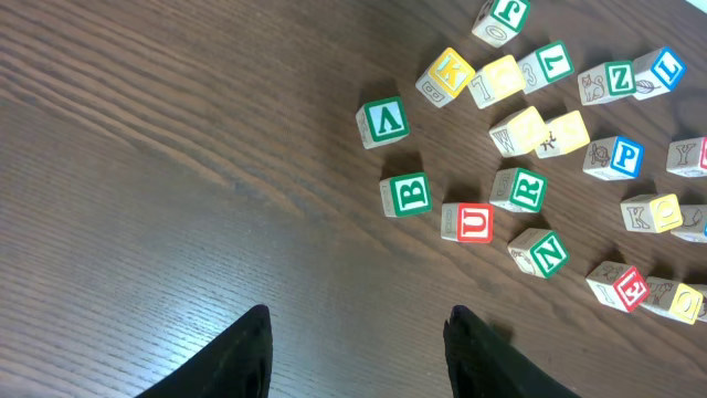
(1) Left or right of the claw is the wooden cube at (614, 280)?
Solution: right
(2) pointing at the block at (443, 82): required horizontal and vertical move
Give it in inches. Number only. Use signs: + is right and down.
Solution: (2.7, -1.2)
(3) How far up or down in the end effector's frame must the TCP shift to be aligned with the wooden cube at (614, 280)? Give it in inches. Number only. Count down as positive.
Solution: 5.0
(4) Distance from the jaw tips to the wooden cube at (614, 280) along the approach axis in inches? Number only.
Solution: 6.9
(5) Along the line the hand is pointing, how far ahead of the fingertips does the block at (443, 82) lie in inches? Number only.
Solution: 8.6
